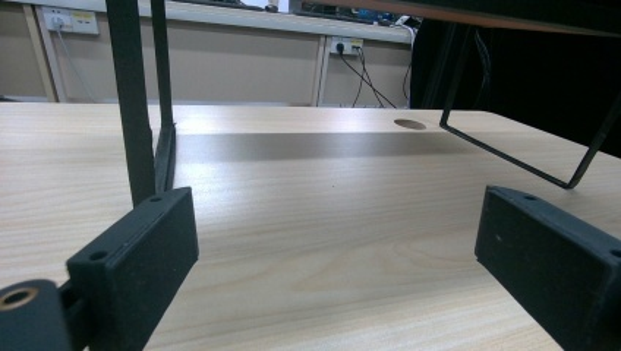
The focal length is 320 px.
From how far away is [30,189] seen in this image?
25.1 centimetres

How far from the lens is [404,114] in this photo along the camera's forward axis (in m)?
0.629

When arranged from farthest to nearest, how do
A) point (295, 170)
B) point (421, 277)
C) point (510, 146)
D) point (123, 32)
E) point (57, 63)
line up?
point (57, 63)
point (510, 146)
point (295, 170)
point (421, 277)
point (123, 32)

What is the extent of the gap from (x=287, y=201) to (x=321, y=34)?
1.256 m

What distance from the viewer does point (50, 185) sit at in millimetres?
260

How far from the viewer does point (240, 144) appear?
0.381 meters

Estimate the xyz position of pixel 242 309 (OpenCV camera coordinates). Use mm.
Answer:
(-35, 70, 166)

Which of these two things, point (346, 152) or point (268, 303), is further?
point (346, 152)

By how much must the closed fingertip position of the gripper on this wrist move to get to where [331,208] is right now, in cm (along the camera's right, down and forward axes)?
(0.9, 2.0, 15.9)

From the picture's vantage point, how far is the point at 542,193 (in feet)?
1.177

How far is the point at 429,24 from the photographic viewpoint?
141.2cm

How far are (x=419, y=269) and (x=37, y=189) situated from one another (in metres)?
0.298

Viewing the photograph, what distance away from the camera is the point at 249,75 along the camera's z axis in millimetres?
1347

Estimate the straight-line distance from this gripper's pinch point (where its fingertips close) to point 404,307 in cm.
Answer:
10.4

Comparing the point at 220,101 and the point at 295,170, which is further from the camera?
the point at 220,101

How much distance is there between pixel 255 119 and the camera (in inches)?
18.92

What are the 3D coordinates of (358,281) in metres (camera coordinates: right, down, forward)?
(0.029, 0.065, 0.195)

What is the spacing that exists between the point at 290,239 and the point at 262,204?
0.052 m

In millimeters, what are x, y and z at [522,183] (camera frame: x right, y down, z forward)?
(256, 9, 382)

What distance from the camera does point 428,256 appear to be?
230 millimetres

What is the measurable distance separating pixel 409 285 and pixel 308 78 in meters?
1.338

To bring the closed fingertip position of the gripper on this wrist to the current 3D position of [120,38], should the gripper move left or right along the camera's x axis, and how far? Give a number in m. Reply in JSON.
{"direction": "left", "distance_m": 0.090}

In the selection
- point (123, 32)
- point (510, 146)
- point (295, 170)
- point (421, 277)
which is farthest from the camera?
point (510, 146)

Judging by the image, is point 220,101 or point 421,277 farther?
point 220,101

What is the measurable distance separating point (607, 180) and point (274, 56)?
3.898ft

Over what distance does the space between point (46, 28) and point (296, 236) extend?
1.449 meters

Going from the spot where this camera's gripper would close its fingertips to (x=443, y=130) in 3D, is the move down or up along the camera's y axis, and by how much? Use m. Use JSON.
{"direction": "up", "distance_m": 0.086}
